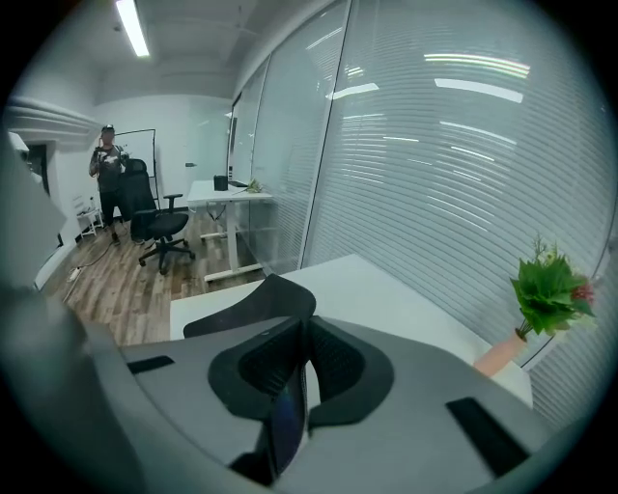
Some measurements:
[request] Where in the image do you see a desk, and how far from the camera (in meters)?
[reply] (377, 295), 0.388m
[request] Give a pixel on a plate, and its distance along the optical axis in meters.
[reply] I don't see the plate anywhere in the frame.
